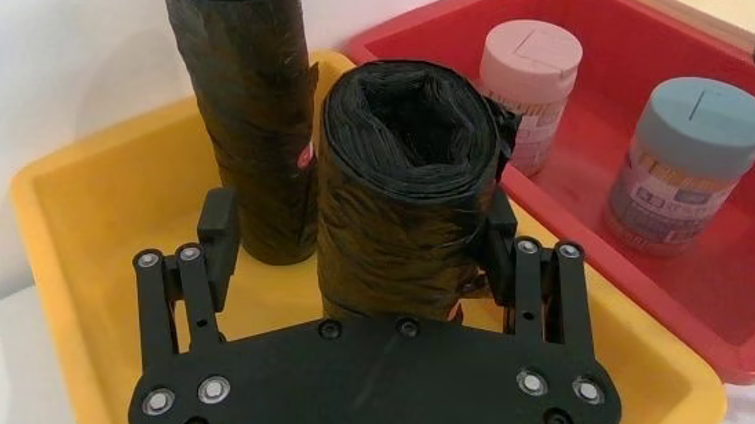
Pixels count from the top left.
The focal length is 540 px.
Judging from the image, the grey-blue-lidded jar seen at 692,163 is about 9.1 cm long.
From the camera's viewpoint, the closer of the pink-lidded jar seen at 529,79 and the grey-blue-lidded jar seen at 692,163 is the grey-blue-lidded jar.
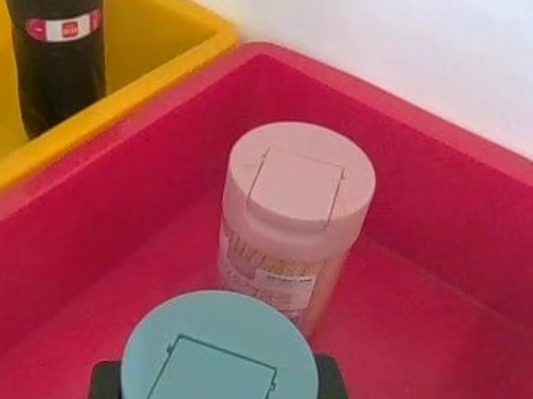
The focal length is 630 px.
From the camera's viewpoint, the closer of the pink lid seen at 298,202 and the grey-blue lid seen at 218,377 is the grey-blue lid.
